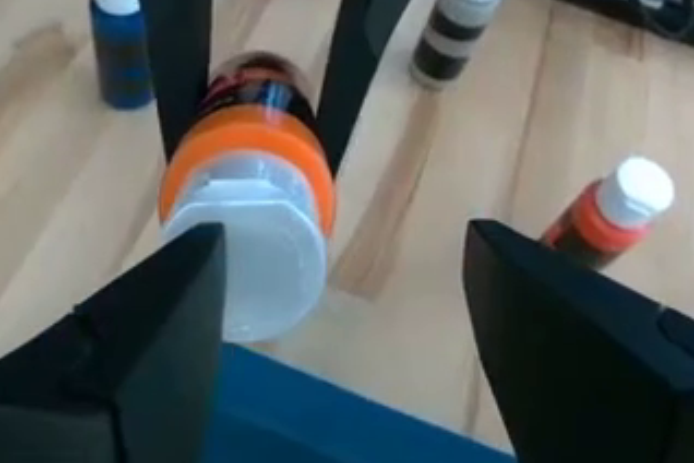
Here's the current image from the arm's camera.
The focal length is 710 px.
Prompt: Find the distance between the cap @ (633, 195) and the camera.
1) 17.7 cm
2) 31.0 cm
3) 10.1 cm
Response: 2) 31.0 cm

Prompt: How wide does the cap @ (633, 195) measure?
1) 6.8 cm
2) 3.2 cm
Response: 2) 3.2 cm

